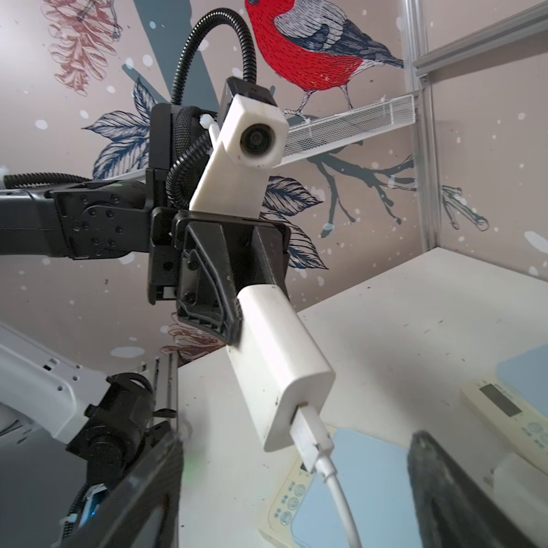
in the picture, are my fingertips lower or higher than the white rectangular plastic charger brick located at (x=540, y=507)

The fingertips are higher in the picture.

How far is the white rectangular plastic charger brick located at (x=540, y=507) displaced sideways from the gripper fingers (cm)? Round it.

20cm to the right.

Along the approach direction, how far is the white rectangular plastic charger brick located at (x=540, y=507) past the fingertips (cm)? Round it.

Something like 9cm.

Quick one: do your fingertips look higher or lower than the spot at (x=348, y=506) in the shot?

In the shot, the fingertips appear higher than the spot at (x=348, y=506).

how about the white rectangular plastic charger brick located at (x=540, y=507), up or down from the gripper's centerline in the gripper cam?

Shift down, then it points at the white rectangular plastic charger brick located at (x=540, y=507).

